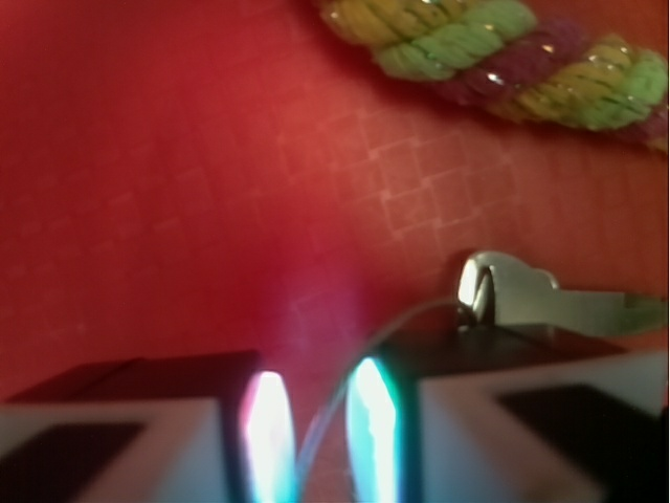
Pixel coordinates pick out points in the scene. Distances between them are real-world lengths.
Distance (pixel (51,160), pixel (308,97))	5.7 centimetres.
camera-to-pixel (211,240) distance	7.1 centimetres.
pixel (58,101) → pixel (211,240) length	4.6 centimetres.
